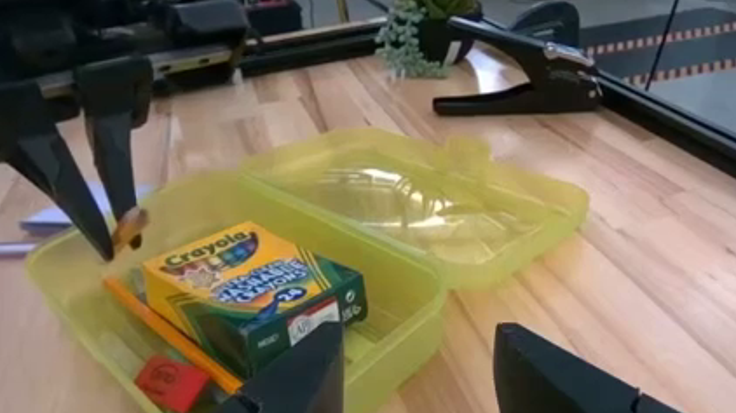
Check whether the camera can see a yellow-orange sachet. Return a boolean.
false
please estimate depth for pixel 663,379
0.245 m
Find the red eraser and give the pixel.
171,385
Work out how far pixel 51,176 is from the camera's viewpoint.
0.237 m
